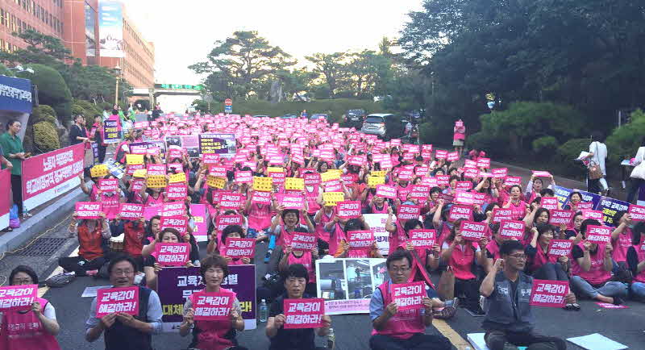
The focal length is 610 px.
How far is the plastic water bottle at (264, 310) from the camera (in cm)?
724.6
